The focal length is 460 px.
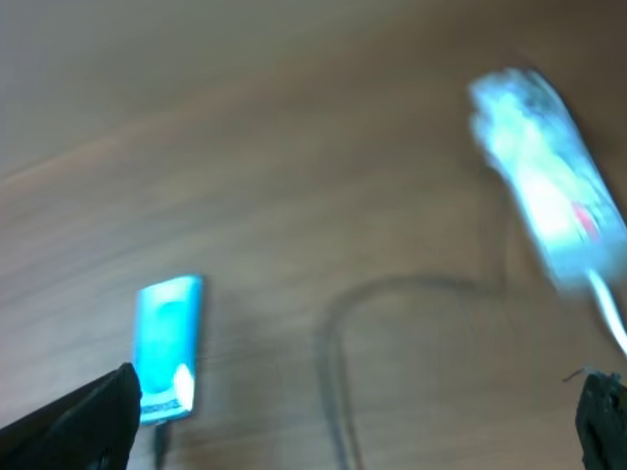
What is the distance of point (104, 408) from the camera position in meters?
0.087

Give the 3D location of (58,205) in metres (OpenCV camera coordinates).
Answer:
(-0.362, -0.043, 0.686)

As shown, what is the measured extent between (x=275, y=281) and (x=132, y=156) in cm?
33.4

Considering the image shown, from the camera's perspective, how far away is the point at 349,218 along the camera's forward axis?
1.541 ft

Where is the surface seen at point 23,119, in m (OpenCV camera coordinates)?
(-0.414, -0.166, 0.691)

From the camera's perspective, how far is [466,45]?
51.5 centimetres

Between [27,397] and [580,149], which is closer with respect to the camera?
[580,149]

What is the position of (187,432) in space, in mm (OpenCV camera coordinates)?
(-114, 181, 433)

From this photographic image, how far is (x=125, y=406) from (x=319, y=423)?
12.63 inches

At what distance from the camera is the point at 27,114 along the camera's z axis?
2.238 ft

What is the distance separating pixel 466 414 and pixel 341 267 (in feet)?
0.574

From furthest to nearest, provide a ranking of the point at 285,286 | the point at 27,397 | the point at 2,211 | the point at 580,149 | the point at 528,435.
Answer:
1. the point at 2,211
2. the point at 27,397
3. the point at 285,286
4. the point at 580,149
5. the point at 528,435

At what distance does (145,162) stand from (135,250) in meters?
0.143

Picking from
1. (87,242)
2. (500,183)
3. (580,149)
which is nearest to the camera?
(580,149)

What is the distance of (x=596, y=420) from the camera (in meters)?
0.083

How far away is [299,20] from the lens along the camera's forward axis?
0.592m

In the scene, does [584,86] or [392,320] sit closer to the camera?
[392,320]

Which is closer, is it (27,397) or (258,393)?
(258,393)

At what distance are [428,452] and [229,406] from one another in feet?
0.608

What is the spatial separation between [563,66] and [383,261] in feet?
0.922

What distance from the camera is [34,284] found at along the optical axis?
2.044 ft

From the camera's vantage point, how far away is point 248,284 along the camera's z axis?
48.4 centimetres

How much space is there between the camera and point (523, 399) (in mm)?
329
